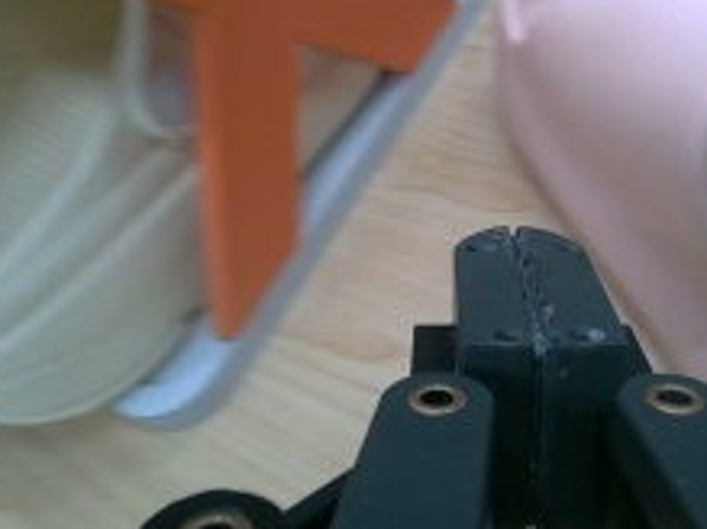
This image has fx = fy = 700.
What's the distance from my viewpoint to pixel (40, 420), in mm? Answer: Roughly 206 mm.
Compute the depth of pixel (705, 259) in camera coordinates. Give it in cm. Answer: Roughly 15.1 cm.
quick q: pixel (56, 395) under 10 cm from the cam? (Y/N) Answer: N.
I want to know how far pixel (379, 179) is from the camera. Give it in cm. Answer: Roughly 24.0 cm.
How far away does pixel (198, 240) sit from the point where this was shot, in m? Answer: Roughly 0.206 m.
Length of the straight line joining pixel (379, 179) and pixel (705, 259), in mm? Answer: Roughly 117 mm.
